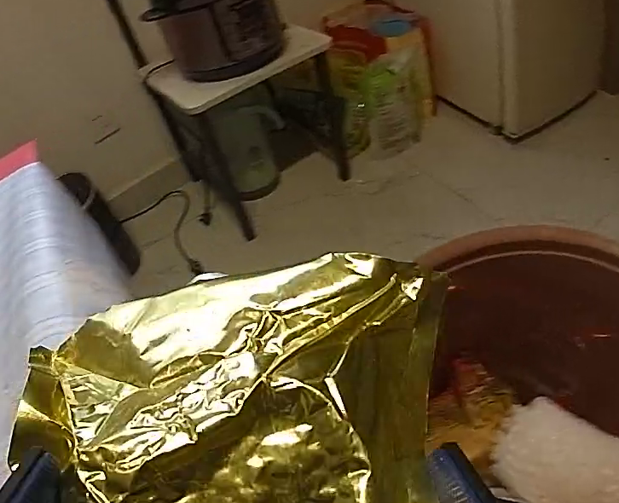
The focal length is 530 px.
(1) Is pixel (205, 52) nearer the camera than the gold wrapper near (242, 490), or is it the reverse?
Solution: The gold wrapper near (242, 490) is nearer.
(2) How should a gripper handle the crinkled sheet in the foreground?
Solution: Pinch it gently by an edge and move it slowly, since it's thin and could tear.
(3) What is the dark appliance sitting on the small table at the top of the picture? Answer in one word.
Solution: Cooker
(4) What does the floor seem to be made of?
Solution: It seems to be made of pale, glossy tiles.
